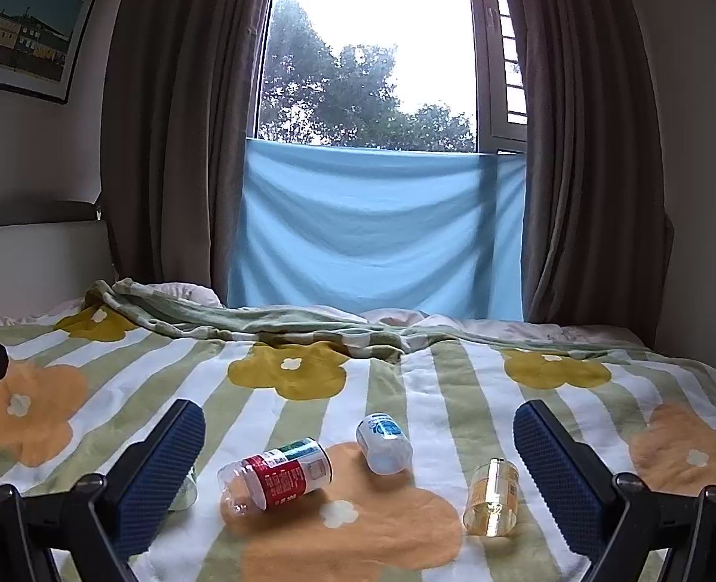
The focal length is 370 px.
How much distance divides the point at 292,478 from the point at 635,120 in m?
1.480

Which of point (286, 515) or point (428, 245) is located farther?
point (428, 245)

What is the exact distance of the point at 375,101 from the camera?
1247 millimetres

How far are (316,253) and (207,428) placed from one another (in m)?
0.871

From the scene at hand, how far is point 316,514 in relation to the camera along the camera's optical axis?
1.183 ft

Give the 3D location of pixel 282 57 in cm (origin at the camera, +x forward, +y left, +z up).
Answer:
(121.6, 29.6, 92.0)

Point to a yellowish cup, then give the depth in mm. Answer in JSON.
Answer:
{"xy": [492, 497], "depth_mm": 327}

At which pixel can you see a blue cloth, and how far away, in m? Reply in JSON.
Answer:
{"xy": [381, 233], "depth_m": 1.284}

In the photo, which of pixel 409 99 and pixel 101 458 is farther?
pixel 409 99

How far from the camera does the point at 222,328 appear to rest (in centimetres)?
86.9

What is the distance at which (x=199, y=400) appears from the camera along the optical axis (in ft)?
1.896

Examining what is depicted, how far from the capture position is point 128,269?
3.741ft

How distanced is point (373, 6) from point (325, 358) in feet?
4.484

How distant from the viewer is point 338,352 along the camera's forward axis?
0.803 meters

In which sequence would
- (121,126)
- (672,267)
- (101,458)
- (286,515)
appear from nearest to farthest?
(286,515) → (101,458) → (672,267) → (121,126)

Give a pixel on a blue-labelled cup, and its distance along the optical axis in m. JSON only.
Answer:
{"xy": [384, 442], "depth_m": 0.431}

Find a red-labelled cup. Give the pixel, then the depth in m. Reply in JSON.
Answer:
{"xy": [274, 481], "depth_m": 0.352}

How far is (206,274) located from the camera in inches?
45.65

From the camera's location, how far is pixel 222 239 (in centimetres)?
118.7

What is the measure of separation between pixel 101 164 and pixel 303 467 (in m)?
1.329

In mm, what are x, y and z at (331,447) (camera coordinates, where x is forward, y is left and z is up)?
(498, 38, -226)
